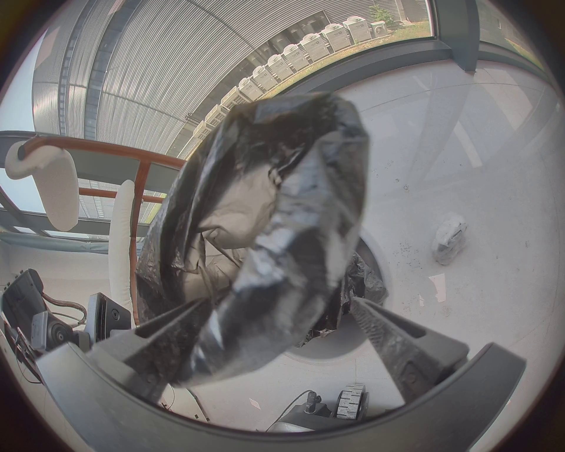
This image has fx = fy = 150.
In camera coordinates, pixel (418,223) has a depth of 286 mm.
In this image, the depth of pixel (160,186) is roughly 711 mm.
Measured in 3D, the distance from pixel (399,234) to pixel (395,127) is 295 mm.
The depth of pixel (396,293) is 300 mm.
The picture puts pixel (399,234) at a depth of 311 mm.
